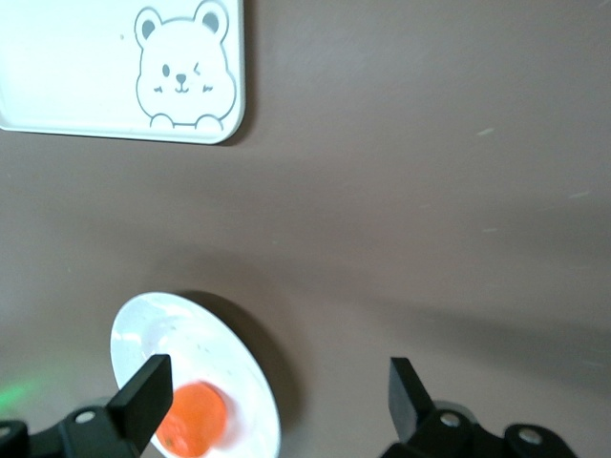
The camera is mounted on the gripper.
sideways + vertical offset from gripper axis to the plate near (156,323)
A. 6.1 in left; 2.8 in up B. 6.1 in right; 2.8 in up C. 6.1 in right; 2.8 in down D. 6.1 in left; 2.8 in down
D
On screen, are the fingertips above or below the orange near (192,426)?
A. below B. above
B
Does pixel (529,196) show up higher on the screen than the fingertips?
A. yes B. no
A
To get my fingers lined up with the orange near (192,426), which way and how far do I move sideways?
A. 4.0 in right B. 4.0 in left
B
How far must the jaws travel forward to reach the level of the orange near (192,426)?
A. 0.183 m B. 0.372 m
A
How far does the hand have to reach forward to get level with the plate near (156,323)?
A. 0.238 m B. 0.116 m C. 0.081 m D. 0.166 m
A
